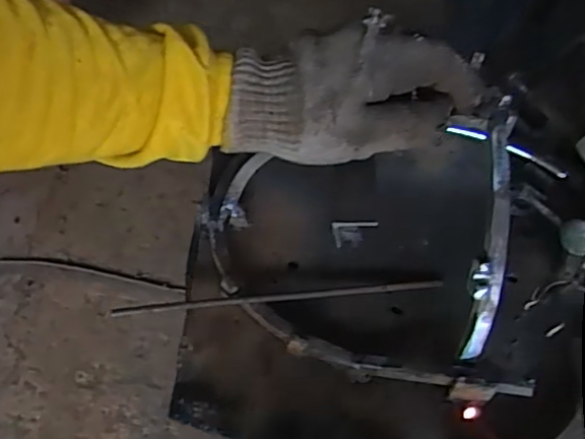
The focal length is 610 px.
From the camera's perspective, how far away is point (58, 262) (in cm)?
142.2

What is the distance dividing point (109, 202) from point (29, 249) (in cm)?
21.4

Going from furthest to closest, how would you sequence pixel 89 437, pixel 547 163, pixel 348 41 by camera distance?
pixel 89 437
pixel 547 163
pixel 348 41

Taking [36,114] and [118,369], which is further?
[118,369]

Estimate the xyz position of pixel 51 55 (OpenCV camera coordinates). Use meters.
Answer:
(-0.116, -0.079, 0.296)

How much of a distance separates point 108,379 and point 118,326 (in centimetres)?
11.4

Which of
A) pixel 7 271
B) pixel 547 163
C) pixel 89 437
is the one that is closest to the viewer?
pixel 547 163

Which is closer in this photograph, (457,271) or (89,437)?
(457,271)

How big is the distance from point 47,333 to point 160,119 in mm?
1120

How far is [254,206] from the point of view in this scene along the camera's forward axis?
0.460m

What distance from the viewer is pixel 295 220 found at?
1.507 feet

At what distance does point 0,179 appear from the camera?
5.117ft

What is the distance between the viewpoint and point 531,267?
0.451 metres

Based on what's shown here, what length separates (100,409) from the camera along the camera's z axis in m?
1.225

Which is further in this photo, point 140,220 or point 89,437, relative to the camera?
point 140,220

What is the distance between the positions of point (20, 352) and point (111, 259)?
0.277 m

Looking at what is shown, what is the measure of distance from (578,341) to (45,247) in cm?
129.1

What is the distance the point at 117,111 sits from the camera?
32.0cm

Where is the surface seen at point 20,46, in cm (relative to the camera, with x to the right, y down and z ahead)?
(-12.8, -8.1, 28.9)

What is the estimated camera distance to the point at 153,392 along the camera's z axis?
1.250 m

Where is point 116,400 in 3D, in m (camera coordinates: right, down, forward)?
(-0.355, 0.365, 1.236)

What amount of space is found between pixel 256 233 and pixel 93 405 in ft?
3.046

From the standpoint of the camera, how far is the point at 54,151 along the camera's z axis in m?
0.322
